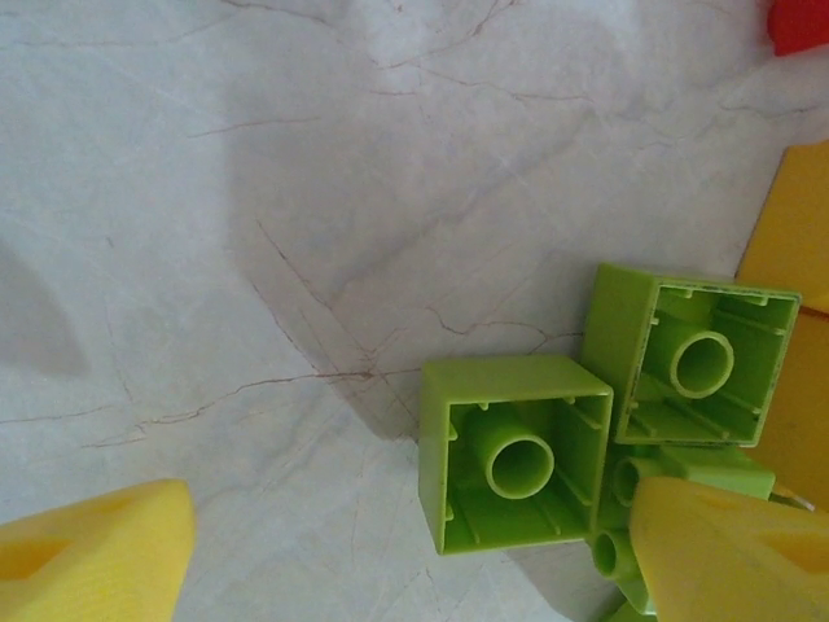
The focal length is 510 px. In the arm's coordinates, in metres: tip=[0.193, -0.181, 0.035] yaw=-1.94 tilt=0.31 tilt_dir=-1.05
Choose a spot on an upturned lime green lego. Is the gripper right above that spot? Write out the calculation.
Upturned lime green lego: at (516, 450)
Where the gripper would land: (392, 452)
Gap right in the picture ≈ 0.022 m
Gap up in the picture ≈ 0.007 m
Picture right, in the arm's axes = (cos(yaw), sin(yaw)) = (cos(-1.94), sin(-1.94)) = (-0.361, -0.933)
Picture up, in the arm's axes = (-sin(yaw), cos(yaw)) = (0.933, -0.361)
Move = gap right × picture right + gap up × picture up = 0.022 × (-0.361, -0.933) + 0.007 × (0.933, -0.361) = (-0.001, -0.023) m
Target = tip + move = (0.193, -0.181) + (-0.001, -0.023) = (0.192, -0.204) m
Length of the move = √((-0.001)² + (-0.023)²) = 0.023 m
Lined up (within 0.02 m)? 0.023 ≥ 0.02, so no
